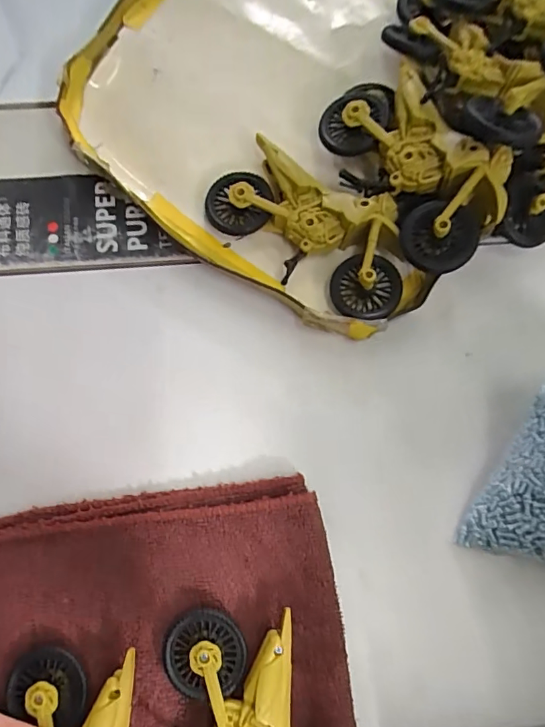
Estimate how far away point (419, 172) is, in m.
0.229
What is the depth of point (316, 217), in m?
0.246
